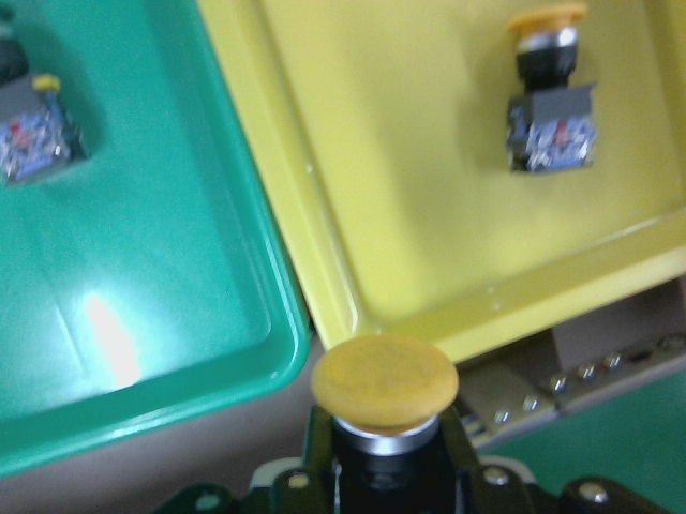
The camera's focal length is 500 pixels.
Operator: need distance the point at (310, 122) to the point at (326, 435)
I need it in millimetres. Just the number.
Robot: 204
Operator: Which is farther out, the point at (327, 165) or the point at (407, 402)?
Robot: point at (327, 165)
Operator: Is the camera more than 600mm away from the point at (642, 43)?
Robot: No
Operator: Which of these two is further from the camera: the point at (587, 118), the point at (326, 435)?
Robot: point at (587, 118)
Operator: does the point at (361, 19) exceed 600mm in distance from the camera
Robot: No
Operator: What is the direct line distance between the point at (642, 43) and the point at (407, 402) in millimetres? Just the number.
Robot: 302
